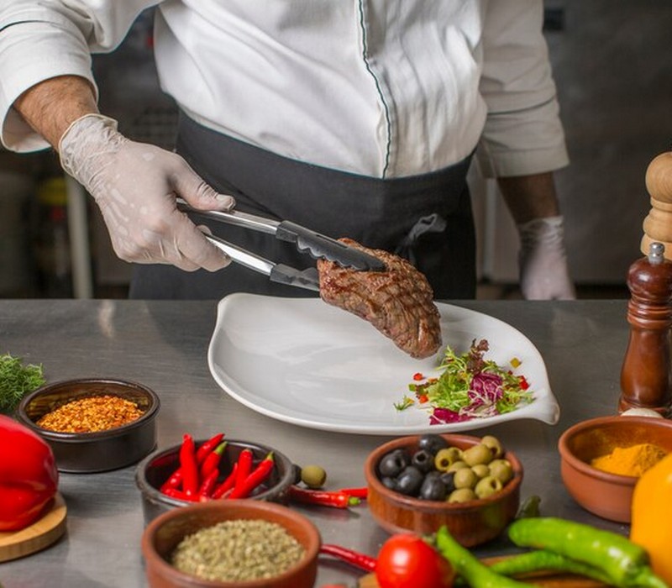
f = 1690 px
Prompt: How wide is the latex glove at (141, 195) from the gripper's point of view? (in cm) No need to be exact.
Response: approx. 10 centimetres

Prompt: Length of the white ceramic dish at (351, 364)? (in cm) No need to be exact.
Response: approx. 33 centimetres

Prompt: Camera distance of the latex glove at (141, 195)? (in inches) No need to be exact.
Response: approx. 64 inches

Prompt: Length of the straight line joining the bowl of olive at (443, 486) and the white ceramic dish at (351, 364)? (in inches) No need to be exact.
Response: approx. 14 inches

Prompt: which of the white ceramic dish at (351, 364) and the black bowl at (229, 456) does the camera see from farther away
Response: the white ceramic dish

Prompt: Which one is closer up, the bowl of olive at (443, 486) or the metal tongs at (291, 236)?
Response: the bowl of olive

